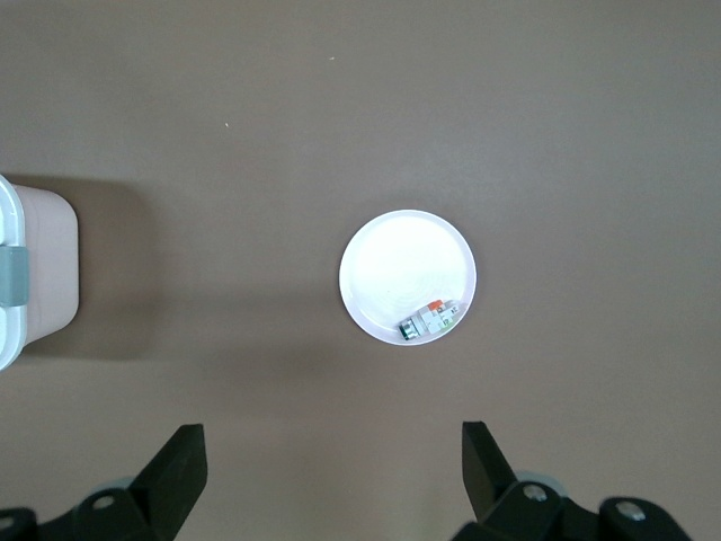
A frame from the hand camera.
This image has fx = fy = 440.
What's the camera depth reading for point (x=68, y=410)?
63.7 centimetres
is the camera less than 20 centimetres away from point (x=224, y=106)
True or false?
False
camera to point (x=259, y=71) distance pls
58.3 centimetres
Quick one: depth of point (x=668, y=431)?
61.9 centimetres
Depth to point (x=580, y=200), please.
59.0 centimetres
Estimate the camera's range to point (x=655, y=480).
62.6 centimetres
